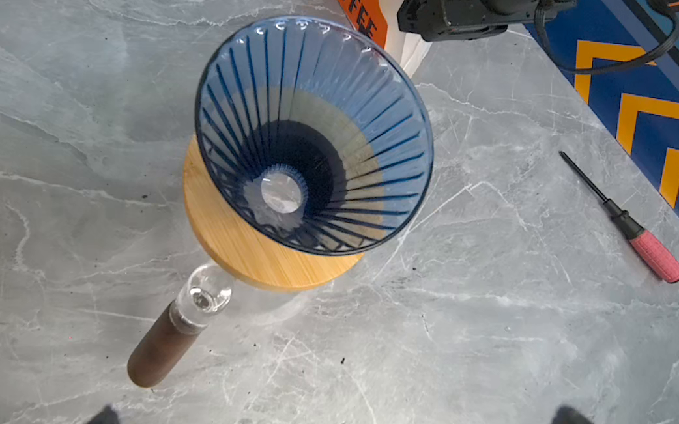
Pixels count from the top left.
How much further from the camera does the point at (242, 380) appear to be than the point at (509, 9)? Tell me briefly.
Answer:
Just about 1.6 inches.
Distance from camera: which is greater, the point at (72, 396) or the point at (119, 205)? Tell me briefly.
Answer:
The point at (119, 205) is more distant.
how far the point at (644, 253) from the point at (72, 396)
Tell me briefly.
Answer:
Somewhere around 19.9 inches.
